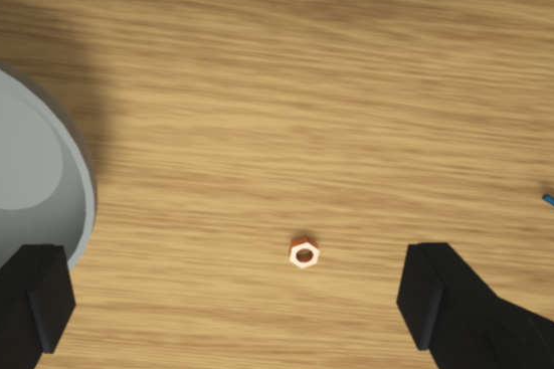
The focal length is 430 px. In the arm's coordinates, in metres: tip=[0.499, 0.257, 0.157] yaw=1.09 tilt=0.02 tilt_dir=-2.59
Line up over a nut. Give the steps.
Nut: pixel (306, 257)
Where the gripper would land: (241, 127)
Offset right in the picture ~ 0.032 m
Offset up in the picture ~ -0.066 m
Picture right, in the arm's axes = (cos(yaw), sin(yaw)) = (cos(1.09), sin(1.09)) = (0.462, 0.887)
Picture up, in the arm's axes = (-sin(yaw), cos(yaw)) = (-0.887, 0.462)
Move = offset right * picture right + offset up * picture up = 0.032 * (0.462, 0.887) + (-0.066) * (-0.887, 0.462) = (0.073, -0.002) m
New position = tip + move = (0.499, 0.257) + (0.073, -0.002) = (0.572, 0.255) m
Distance to move = sqrt(0.073**2 + (-0.002)**2) = 0.073 m
Lined up already (within 0.02 m)? 0.073 >= 0.02, so no
